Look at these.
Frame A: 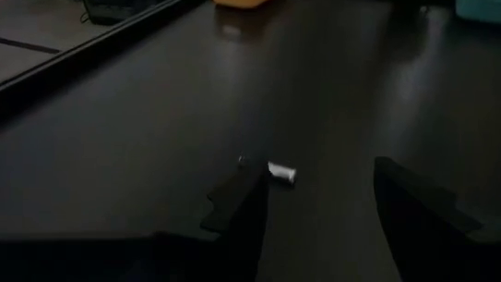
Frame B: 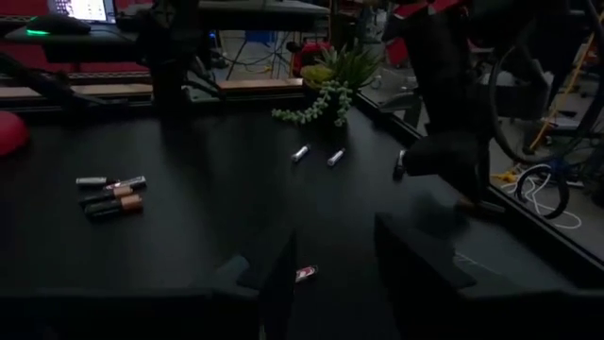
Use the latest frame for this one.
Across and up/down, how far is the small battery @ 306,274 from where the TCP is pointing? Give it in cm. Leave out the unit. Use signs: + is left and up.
+1.0, -11.8

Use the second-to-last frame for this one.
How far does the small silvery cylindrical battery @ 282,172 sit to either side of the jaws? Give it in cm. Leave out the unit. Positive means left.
+1.6

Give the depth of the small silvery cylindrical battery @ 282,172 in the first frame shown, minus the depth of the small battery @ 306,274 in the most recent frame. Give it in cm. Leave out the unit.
-4.1

